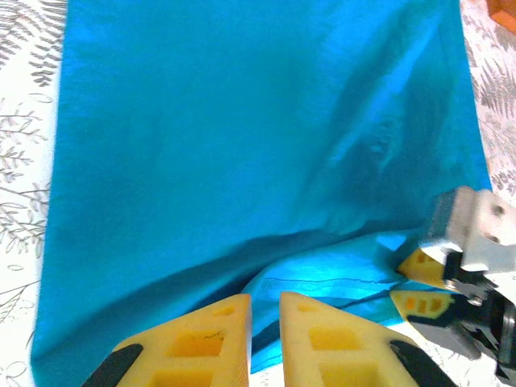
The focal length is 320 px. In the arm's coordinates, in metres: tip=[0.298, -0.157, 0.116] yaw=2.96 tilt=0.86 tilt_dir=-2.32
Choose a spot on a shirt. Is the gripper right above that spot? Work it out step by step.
Shirt: at (242, 121)
Where the gripper would land: (172, 292)
Gap right in the picture ≈ 0.040 m
Gap up in the picture ≈ 0.112 m
Picture right, in the arm's axes = (cos(yaw), sin(yaw)) = (cos(2.96), sin(2.96)) = (-0.984, 0.181)
Picture up, in the arm's axes = (-sin(yaw), cos(yaw)) = (-0.181, -0.984)
Move = gap right × picture right + gap up × picture up = 0.040 × (-0.984, 0.181) + 0.112 × (-0.181, -0.984) = (-0.060, -0.103) m
New position = tip + move = (0.298, -0.157) + (-0.060, -0.103) = (0.238, -0.260) m
Length of the move = √((-0.060)² + (-0.103)²) = 0.119 m
Lined up (within 0.02 m)? 0.119 ≥ 0.02, so no
